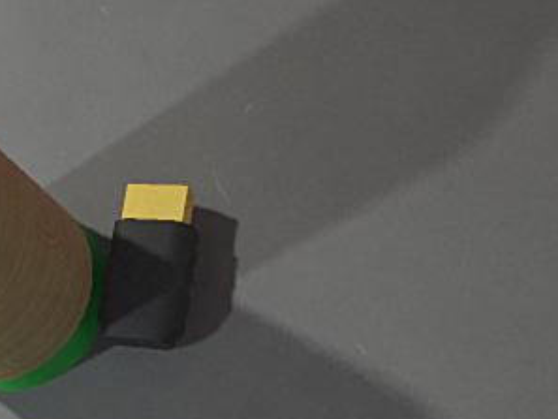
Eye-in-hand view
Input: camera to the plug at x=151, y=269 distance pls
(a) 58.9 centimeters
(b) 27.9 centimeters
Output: (b)
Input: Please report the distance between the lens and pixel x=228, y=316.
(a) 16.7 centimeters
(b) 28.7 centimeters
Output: (b)
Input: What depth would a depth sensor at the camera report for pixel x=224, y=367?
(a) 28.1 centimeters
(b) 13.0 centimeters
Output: (a)
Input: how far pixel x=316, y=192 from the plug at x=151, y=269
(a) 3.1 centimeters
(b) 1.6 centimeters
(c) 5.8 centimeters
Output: (c)
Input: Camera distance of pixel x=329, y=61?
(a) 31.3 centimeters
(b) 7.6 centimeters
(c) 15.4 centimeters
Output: (a)
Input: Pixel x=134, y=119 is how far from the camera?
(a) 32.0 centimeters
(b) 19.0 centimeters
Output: (a)
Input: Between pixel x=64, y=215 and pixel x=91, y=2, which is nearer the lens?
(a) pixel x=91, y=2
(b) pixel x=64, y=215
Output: (b)
